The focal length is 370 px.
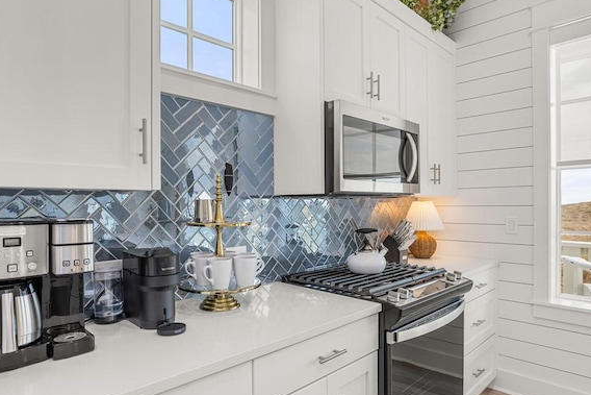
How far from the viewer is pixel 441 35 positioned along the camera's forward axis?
2779 mm

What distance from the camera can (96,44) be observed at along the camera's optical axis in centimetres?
107

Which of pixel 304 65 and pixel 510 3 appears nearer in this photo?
pixel 304 65

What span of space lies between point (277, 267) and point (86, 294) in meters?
0.90

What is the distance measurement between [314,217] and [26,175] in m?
1.48

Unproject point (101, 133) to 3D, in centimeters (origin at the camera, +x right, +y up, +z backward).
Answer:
(-55, 18, -107)

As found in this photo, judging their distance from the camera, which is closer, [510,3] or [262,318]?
[262,318]

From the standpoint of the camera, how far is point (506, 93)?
2.71 meters

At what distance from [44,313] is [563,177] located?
9.78 ft

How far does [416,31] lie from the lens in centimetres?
249

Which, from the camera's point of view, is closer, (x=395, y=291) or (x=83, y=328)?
(x=83, y=328)

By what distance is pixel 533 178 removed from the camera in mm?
2563

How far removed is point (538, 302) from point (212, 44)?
2610mm

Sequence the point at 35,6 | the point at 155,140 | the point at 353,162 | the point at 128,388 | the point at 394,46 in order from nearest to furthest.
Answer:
1. the point at 128,388
2. the point at 35,6
3. the point at 155,140
4. the point at 353,162
5. the point at 394,46

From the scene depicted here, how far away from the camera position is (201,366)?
3.00 feet

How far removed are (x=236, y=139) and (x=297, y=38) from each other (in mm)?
590

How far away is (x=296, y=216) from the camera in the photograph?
207cm

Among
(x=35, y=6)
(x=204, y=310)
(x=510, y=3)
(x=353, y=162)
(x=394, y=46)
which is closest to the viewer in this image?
(x=35, y=6)

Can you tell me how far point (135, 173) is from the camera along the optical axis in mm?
1140

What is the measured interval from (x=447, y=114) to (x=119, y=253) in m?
2.48

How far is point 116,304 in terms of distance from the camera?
130cm

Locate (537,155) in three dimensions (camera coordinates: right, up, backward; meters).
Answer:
(1.66, 0.28, -2.54)

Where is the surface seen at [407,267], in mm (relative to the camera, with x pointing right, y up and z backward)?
(670, -418, -2216)
